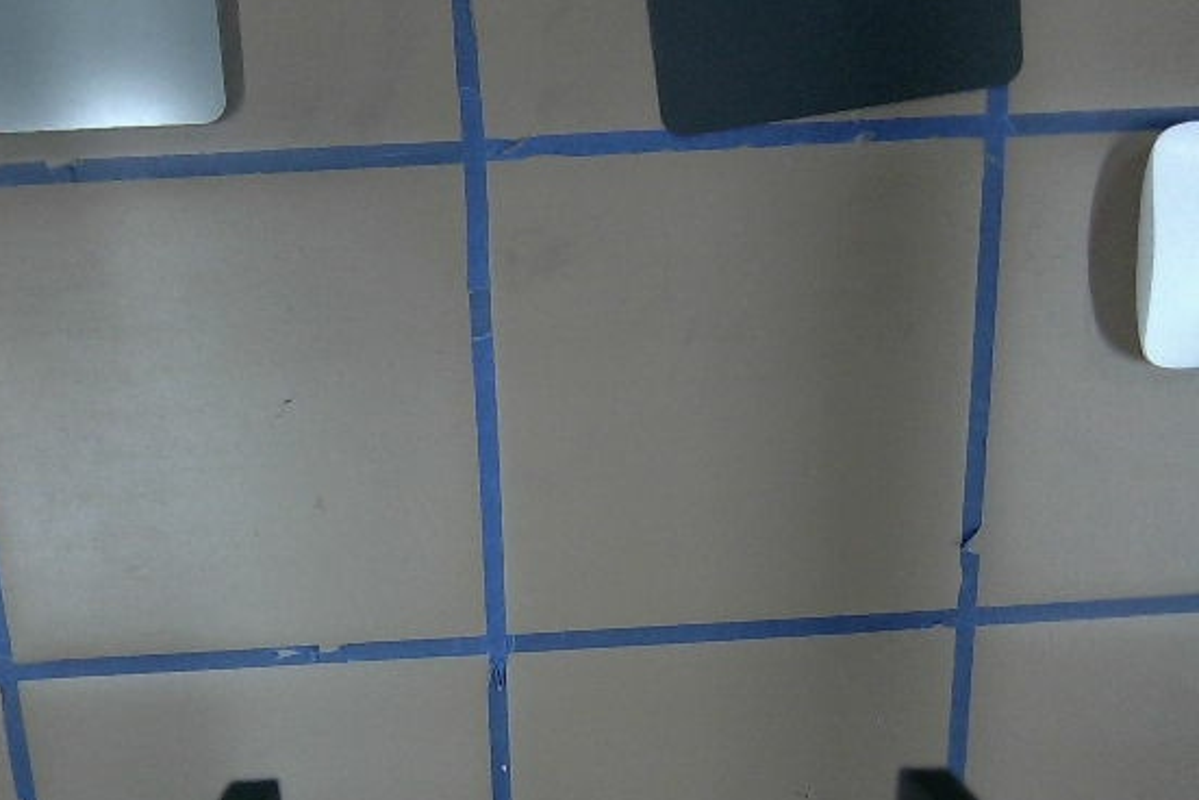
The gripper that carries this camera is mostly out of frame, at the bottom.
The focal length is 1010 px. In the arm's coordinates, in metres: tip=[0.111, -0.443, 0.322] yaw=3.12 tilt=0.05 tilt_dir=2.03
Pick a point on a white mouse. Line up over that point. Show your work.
White mouse: at (1167, 242)
Where the gripper would land: (517, 444)
Offset right in the image ≈ 0.294 m
Offset up in the image ≈ 0.088 m
Image right, in the arm's axes = (cos(yaw), sin(yaw)) = (cos(3.12), sin(3.12)) = (-1.000, 0.022)
Image up, in the arm's axes = (-sin(yaw), cos(yaw)) = (-0.022, -1.000)
Move = offset right × image right + offset up × image up = 0.294 × (-1.000, 0.022) + 0.088 × (-0.022, -1.000) = (-0.296, -0.082) m
New position = tip + move = (0.111, -0.443) + (-0.296, -0.082) = (-0.185, -0.525) m
Length of the move = √((-0.296)² + (-0.082)²) = 0.307 m
Lined up already (within 0.02 m)? 0.307 ≥ 0.02, so no
